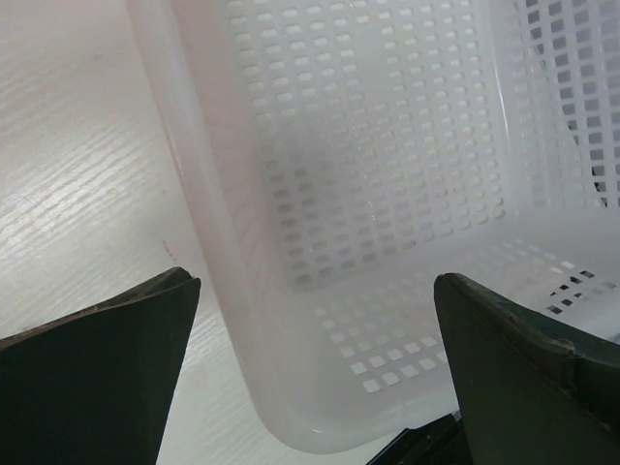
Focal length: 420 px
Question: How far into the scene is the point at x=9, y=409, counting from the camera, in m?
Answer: 0.062

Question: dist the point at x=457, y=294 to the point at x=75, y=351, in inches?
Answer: 3.9

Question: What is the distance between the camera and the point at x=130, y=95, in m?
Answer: 0.235

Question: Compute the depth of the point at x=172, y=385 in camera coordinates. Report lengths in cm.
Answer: 12.9

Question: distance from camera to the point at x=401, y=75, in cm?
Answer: 27.9

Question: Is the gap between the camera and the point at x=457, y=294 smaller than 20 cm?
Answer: Yep

